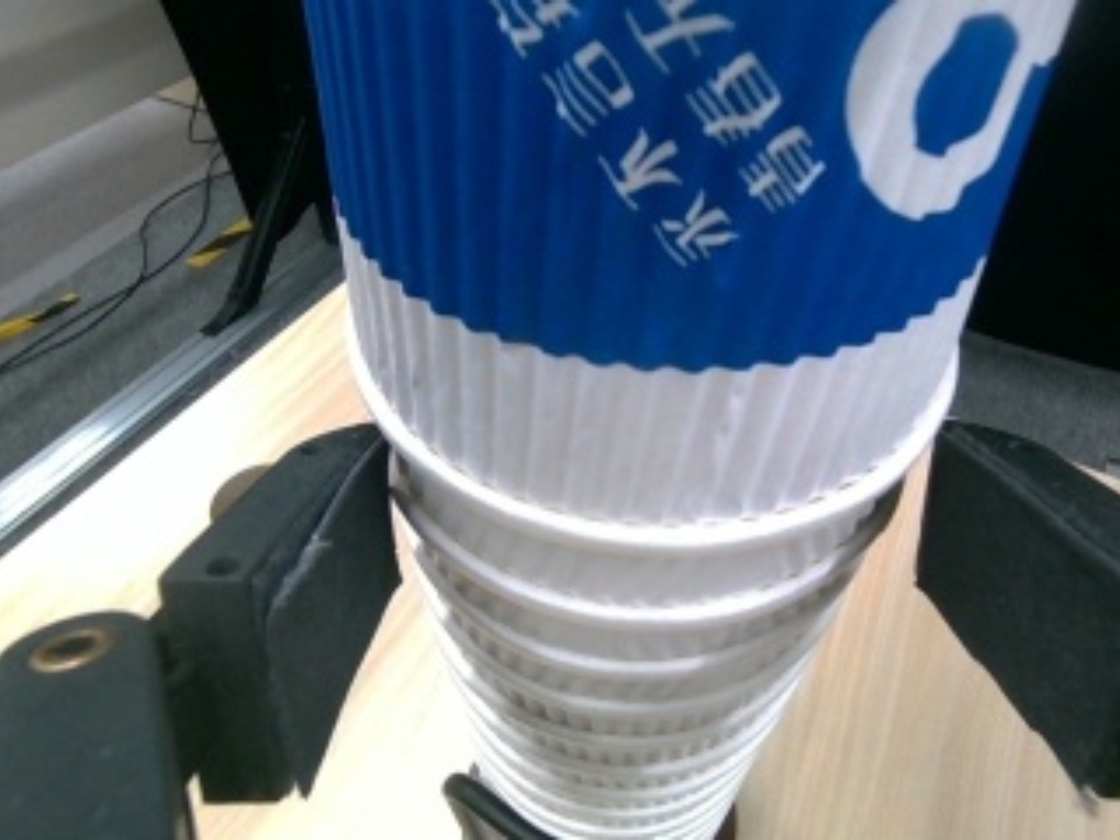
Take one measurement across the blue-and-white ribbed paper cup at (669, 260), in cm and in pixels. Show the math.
True size ≈ 5.5 cm
Opposite edges: (348, 260), (981, 260)
Size in pixels = 981 - 348 = 633 px
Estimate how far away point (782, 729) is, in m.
0.328
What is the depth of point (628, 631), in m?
0.080
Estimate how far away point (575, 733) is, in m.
0.101
